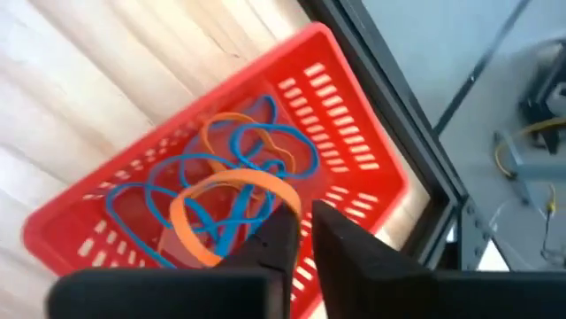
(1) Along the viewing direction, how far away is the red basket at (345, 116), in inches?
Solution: Roughly 6.8 inches.
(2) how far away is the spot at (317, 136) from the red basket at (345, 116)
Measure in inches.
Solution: Roughly 1.2 inches.
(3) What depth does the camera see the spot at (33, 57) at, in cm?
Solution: Roughly 13.5 centimeters.
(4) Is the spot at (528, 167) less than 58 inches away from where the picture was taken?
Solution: Nope.
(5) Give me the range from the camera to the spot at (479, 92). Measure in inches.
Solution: Roughly 70.8 inches.
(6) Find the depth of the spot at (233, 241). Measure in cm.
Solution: Roughly 17.5 centimeters.
